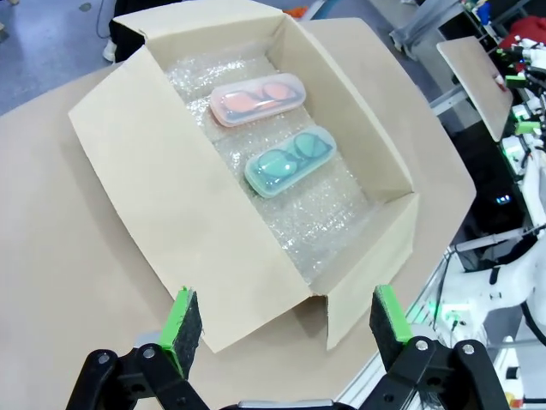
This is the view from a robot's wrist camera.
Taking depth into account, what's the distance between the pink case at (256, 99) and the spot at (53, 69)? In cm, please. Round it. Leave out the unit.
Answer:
140
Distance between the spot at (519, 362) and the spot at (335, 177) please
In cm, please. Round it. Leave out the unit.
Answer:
117
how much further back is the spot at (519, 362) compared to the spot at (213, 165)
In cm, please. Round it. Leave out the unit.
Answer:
53
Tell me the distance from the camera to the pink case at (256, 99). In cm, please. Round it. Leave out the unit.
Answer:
45
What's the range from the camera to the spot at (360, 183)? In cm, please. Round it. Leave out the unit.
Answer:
52
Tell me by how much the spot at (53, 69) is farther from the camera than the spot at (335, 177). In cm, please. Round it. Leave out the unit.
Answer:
68
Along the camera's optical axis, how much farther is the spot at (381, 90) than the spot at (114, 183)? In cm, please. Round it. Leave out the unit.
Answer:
36
